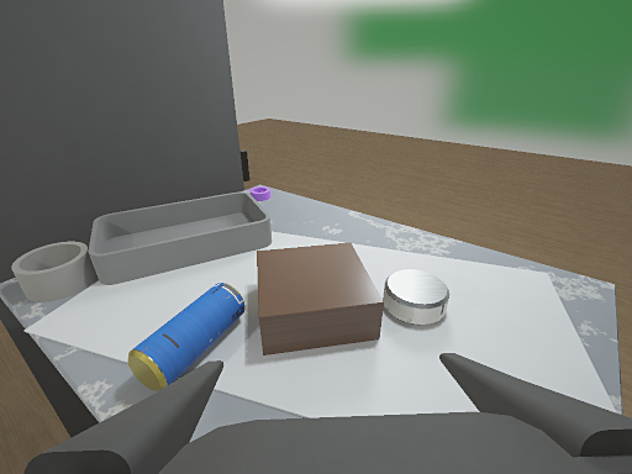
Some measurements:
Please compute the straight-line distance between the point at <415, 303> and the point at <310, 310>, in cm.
13.9 cm

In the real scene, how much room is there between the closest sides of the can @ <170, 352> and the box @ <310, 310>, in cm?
1.9 cm

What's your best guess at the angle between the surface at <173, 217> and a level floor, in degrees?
89 degrees

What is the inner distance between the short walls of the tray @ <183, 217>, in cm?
27.2 cm

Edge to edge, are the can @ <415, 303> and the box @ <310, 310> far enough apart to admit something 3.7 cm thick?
no

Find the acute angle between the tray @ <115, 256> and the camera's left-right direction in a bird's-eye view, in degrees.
27 degrees

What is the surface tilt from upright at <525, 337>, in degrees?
90 degrees

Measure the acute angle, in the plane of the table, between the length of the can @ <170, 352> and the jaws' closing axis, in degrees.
61 degrees

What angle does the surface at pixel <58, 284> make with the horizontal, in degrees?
90 degrees

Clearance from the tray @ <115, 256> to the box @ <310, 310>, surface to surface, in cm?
10.0 cm

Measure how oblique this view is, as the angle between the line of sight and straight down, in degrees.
62 degrees

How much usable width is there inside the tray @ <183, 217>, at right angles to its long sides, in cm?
15.1 cm

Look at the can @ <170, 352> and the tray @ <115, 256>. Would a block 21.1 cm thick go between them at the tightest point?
no

